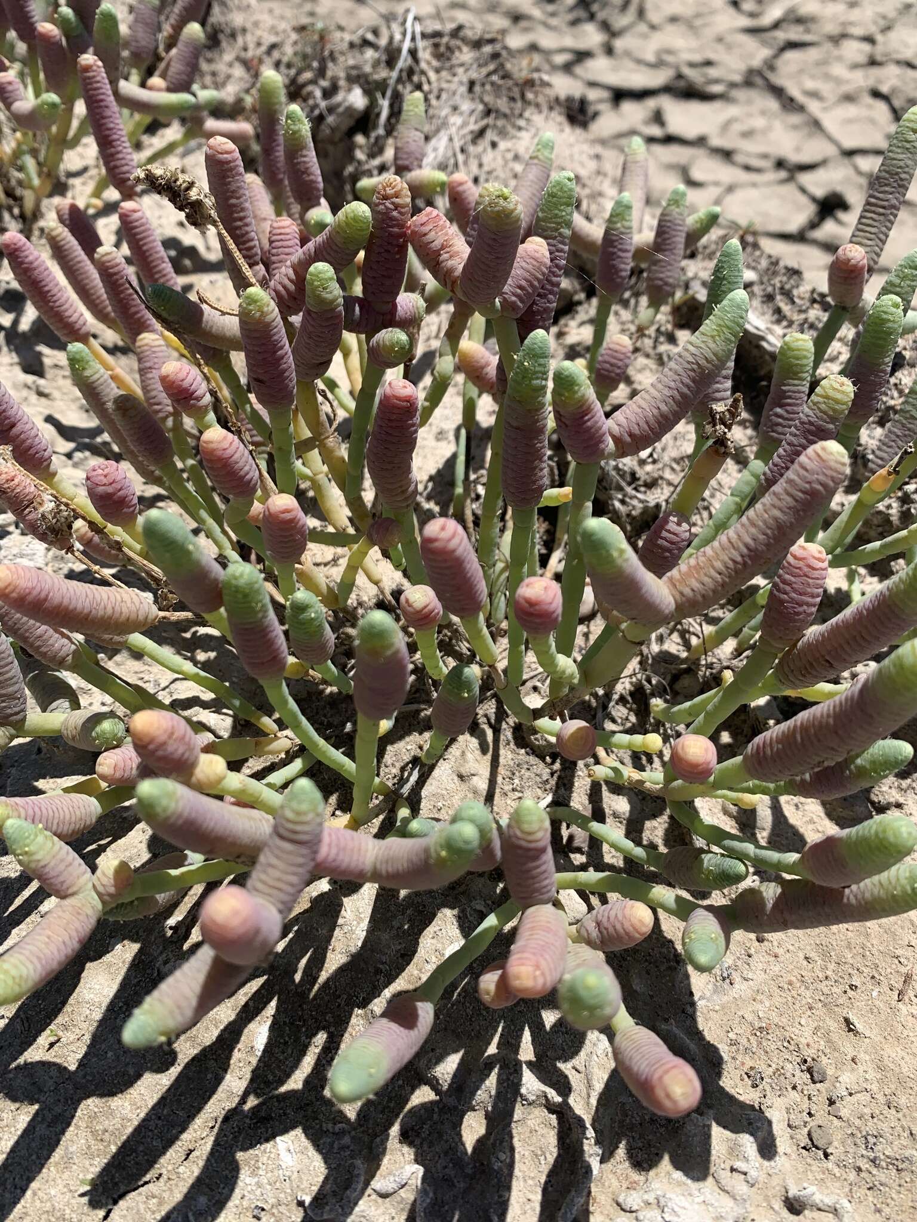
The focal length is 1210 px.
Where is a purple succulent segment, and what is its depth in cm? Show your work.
Position in the image: (758, 531)
Edges: (677, 613), (843, 451)
Span in the image = √((843 − 677)² + (613 − 451)²) = 232 px
Actual span ≈ 3.2 cm
Distance from the camera = focal length × actual span ÷ span in the image = 1210 × 3.2 ÷ 232 = 16.7 cm
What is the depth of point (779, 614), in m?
0.172
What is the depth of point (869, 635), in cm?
16.3
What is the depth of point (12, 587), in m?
0.167
